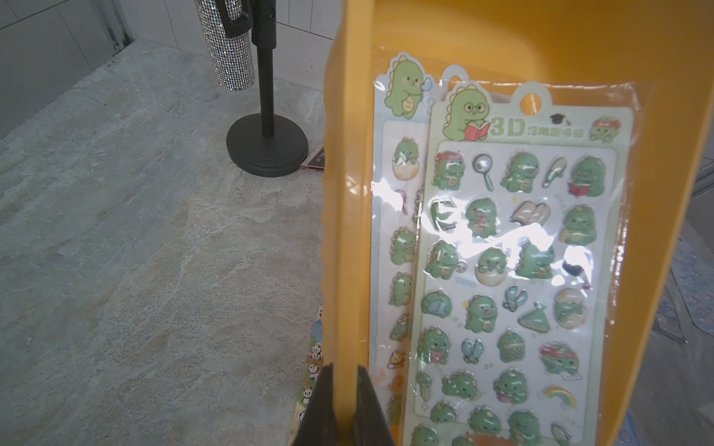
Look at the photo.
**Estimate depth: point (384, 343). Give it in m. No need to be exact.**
0.14 meters

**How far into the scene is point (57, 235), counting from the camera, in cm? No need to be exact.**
24 centimeters

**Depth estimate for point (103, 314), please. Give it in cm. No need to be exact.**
21 centimeters

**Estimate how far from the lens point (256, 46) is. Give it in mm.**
248 millimeters

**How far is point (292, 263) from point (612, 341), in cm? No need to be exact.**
25 centimeters

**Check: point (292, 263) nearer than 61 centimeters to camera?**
yes

